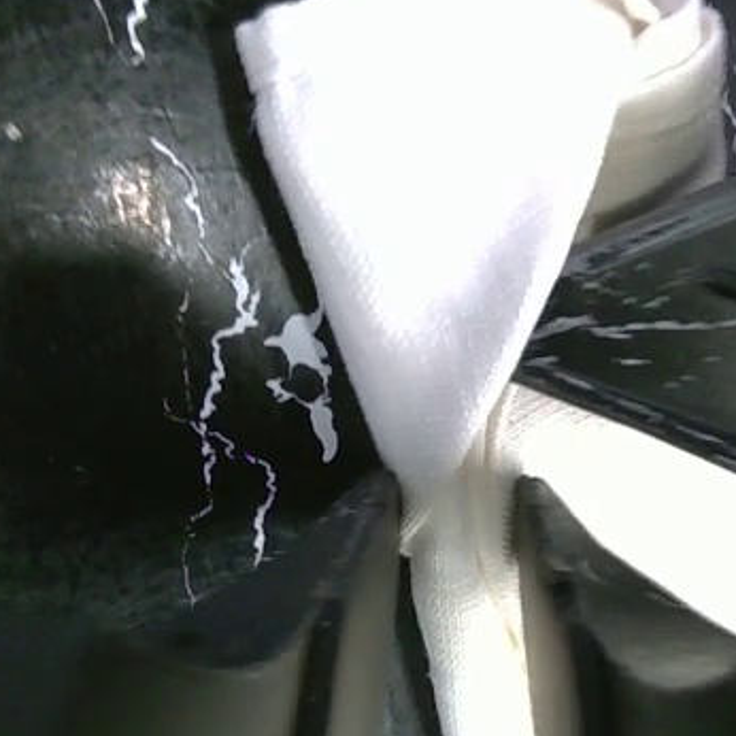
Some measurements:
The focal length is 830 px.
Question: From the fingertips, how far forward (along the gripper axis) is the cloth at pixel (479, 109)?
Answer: About 32 mm along the axis.

